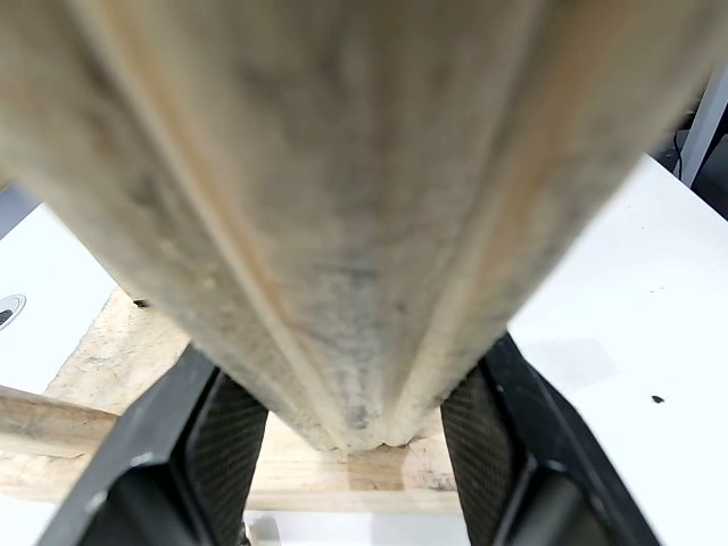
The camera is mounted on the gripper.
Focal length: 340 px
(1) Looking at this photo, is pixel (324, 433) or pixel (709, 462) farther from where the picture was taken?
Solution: pixel (709, 462)
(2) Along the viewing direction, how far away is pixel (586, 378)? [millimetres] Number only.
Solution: 150
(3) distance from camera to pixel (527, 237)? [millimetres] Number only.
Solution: 38
